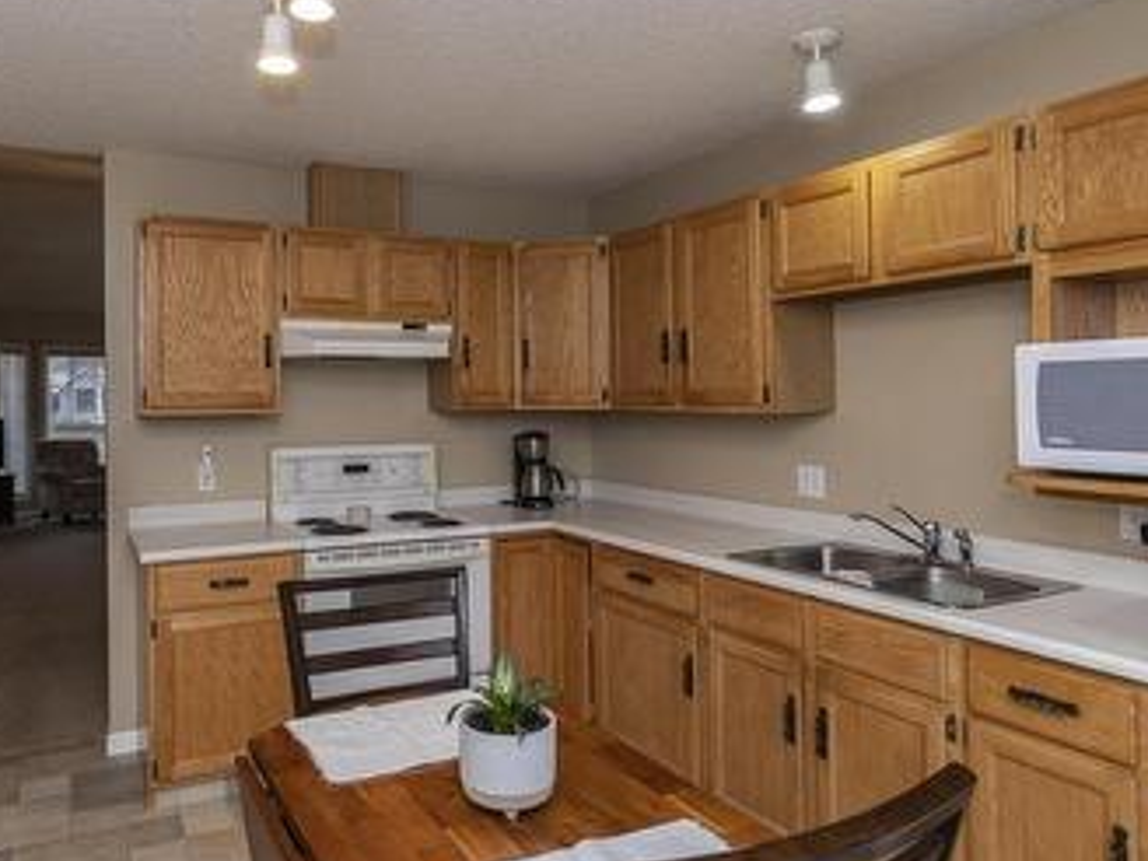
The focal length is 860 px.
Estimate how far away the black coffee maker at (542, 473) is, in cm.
425.0
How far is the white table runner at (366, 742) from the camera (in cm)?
171.5
